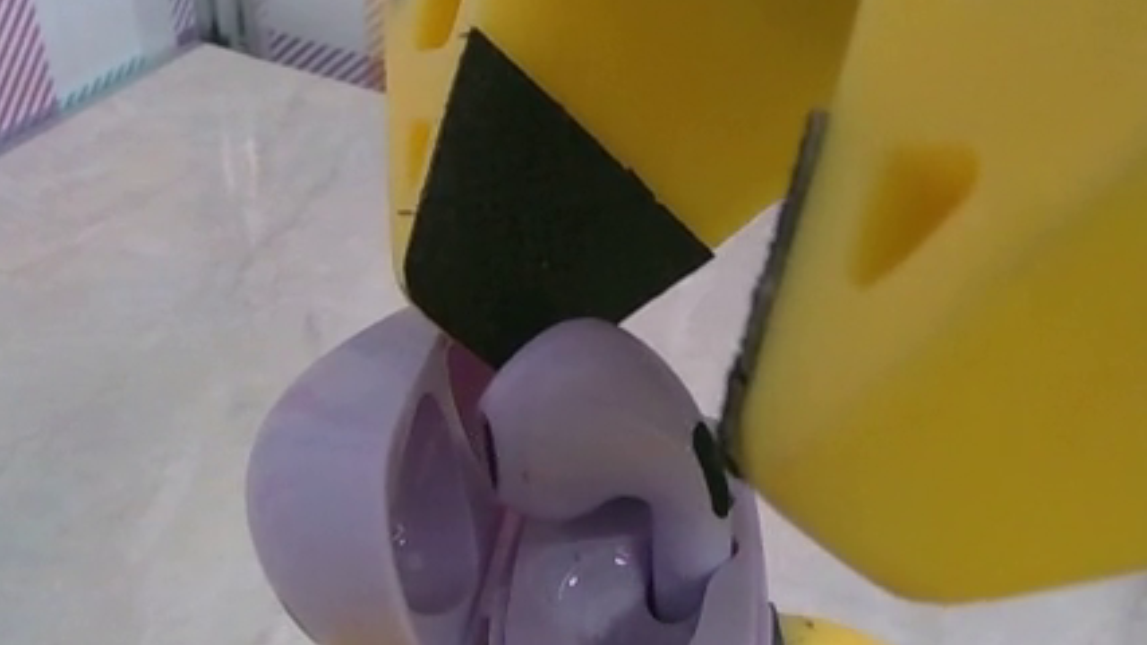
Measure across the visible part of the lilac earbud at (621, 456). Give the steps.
Actual span ≈ 1.3 cm
Edges: (578, 517), (677, 380)
Span in the image = √((677 − 578)² + (517 − 380)²) = 169 px
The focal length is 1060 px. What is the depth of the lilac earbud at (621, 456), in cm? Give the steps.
Distance = focal length × actual span ÷ span in the image = 1060 × 1.3 ÷ 169 = 8.2 cm
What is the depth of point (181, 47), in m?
0.818
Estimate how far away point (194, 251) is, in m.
0.581
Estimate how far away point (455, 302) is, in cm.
8.1
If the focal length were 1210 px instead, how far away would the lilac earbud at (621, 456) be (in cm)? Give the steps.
Distance = focal length × actual span ÷ span in the image = 1210 × 1.3 ÷ 169 = 9.3 cm
